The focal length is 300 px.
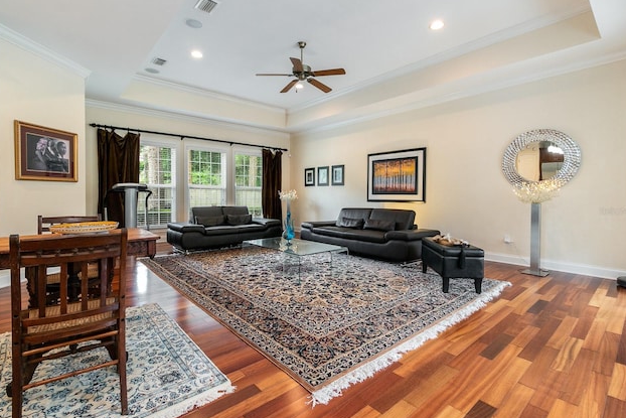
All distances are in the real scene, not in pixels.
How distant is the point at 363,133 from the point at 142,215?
202 inches

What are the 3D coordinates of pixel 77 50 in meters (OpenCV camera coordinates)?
(-2.93, -1.97, 3.80)

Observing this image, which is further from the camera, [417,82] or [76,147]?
[417,82]

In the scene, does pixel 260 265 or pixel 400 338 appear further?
pixel 260 265

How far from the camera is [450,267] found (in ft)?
10.8

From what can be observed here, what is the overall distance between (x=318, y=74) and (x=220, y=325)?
3.26 meters

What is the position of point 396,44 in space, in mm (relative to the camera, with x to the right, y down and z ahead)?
(1181, -2329, 4302)

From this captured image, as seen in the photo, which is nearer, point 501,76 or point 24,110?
point 24,110

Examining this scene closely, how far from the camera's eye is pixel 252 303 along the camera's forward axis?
2.96m

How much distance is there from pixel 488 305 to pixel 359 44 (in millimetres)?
3730

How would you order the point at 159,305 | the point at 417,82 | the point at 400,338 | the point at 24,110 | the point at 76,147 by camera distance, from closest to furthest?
the point at 400,338 < the point at 159,305 < the point at 24,110 < the point at 76,147 < the point at 417,82

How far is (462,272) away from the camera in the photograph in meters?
3.29

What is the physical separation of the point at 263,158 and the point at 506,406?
288 inches

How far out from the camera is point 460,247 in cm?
335

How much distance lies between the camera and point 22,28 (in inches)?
130

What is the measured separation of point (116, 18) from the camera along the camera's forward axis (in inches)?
124

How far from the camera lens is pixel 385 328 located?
95.2 inches

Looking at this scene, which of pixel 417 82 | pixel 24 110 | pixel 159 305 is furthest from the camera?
pixel 417 82

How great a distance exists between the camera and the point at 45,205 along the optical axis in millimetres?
3930

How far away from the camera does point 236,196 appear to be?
25.5 ft

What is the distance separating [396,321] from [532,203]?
3031mm

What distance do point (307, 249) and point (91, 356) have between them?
102 inches

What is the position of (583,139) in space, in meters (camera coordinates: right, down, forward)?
(3.65, -0.94, 4.07)
